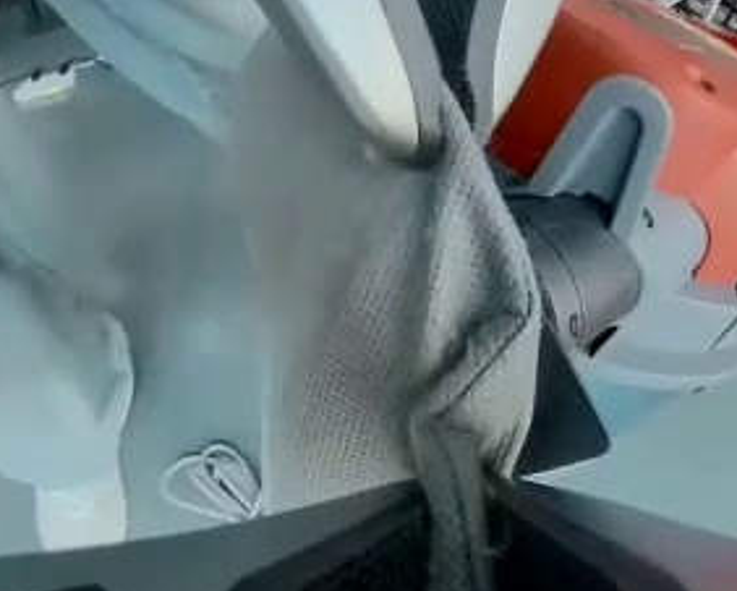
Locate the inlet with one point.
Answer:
(573, 275)

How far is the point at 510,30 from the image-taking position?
0.244ft

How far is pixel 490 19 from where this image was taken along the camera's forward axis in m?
0.07

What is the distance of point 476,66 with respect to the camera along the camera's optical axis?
0.258ft

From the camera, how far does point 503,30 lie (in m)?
0.07

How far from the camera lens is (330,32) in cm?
7.2

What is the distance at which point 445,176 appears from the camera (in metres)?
0.09

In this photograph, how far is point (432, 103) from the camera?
81mm

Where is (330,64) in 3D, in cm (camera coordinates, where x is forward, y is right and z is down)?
(7.5, -1.0, -4.7)

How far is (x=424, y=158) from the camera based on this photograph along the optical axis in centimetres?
8.9
